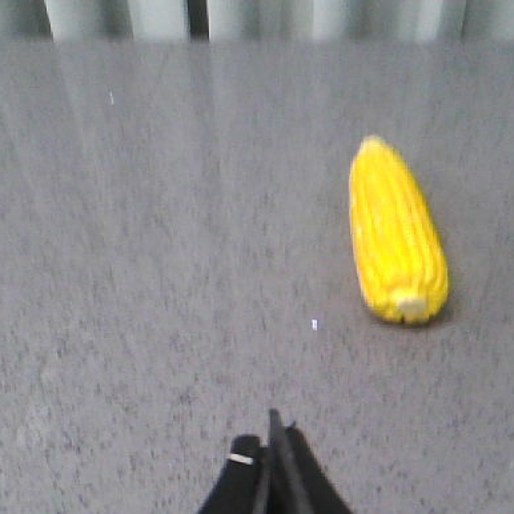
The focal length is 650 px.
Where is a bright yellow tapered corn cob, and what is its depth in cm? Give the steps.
Position in the image: (397, 236)
Opposite edges: (351, 239), (433, 222)
Size in pixels = √((433 − 351)² + (239 − 222)²) = 84 px
Physical size ≈ 5.1 cm
Depth = focal length × physical size / size in pixels = 650 × 5.1 / 84 = 39.5 cm
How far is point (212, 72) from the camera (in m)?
0.643
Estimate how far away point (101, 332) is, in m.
0.397
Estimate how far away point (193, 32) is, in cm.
71.2
